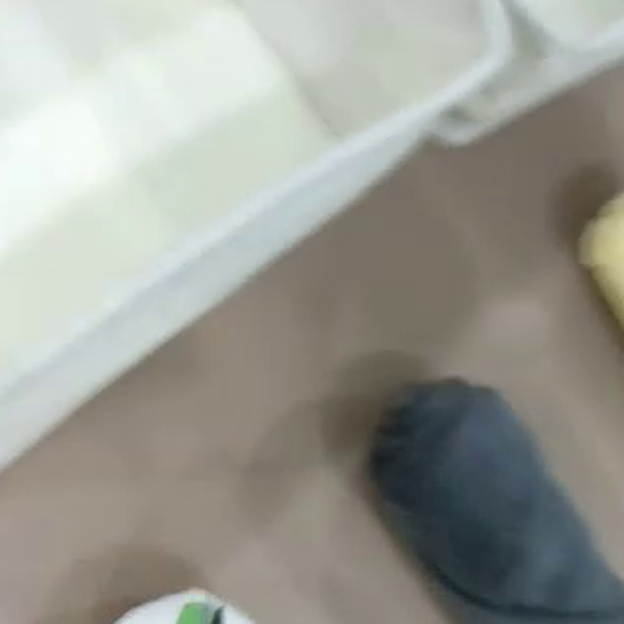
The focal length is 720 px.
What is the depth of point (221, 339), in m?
0.33
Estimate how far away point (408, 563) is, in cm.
36.4
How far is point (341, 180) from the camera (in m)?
0.24
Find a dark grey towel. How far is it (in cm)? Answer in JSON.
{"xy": [477, 504], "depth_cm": 30.1}
